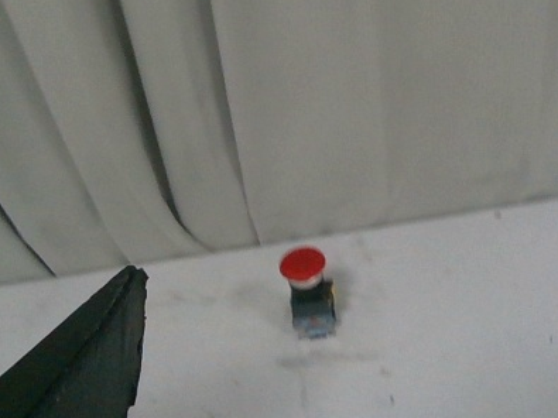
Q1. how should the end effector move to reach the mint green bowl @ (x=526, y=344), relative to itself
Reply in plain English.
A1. This photo doesn't show any mint green bowl.

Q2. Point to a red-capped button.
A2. (x=307, y=287)

